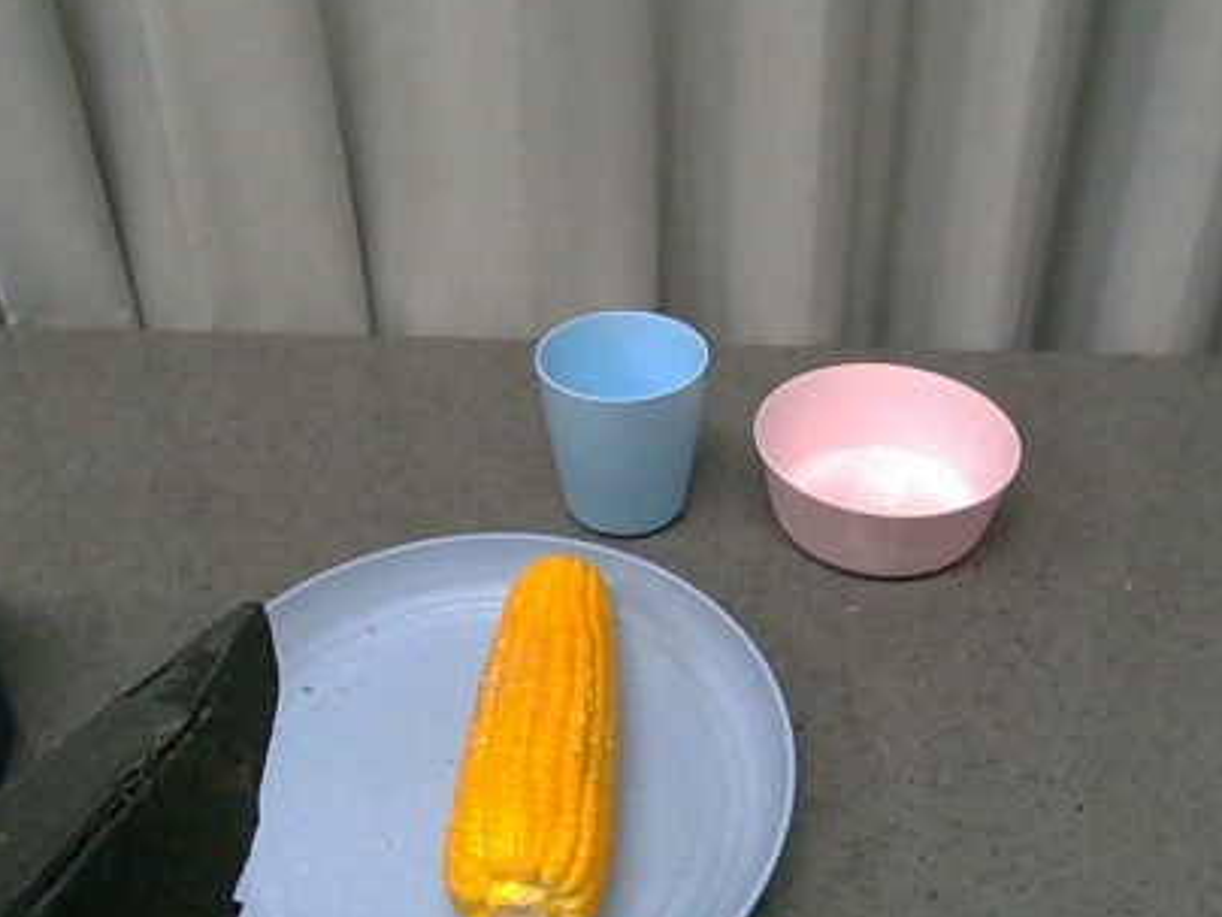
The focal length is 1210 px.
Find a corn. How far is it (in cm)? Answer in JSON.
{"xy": [530, 839], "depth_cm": 35.6}
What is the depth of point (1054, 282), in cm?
72.3
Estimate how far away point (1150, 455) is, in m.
0.613
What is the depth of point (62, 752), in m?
0.078
